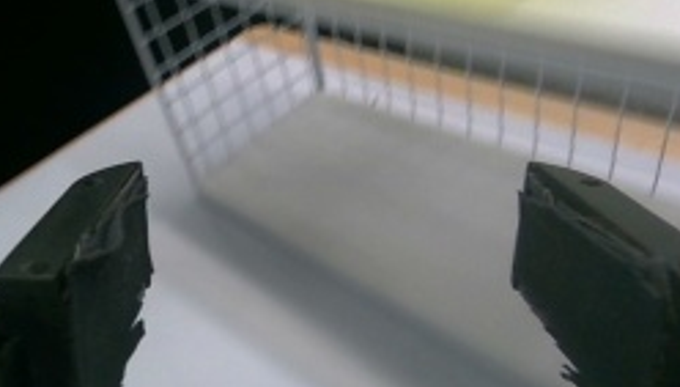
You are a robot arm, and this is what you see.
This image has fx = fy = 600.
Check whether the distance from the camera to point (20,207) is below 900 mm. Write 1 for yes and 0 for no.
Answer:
1
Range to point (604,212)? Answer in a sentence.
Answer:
Judging by eye, point (604,212) is 85 mm from the camera.
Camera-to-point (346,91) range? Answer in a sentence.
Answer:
Looking through the camera, point (346,91) is about 540 mm away.
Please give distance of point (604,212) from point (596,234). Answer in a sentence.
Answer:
The segment joining point (604,212) and point (596,234) has a length of 4 mm.
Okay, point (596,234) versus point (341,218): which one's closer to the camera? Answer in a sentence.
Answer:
Of point (341,218) and point (596,234), the one nearer the lens is point (596,234).
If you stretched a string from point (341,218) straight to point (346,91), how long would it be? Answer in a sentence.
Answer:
The estimated distance from point (346,91) to point (341,218) is 162 mm.
